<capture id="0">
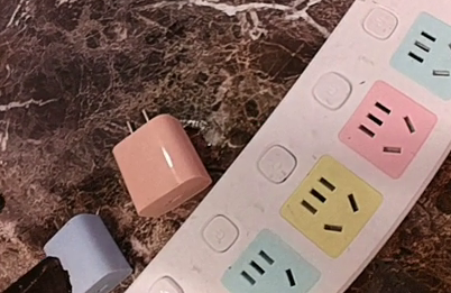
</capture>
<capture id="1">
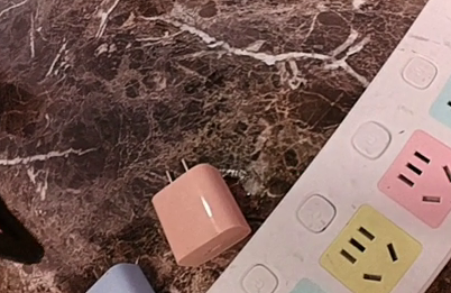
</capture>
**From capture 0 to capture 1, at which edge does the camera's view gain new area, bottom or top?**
Top

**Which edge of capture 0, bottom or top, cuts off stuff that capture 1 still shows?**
Top

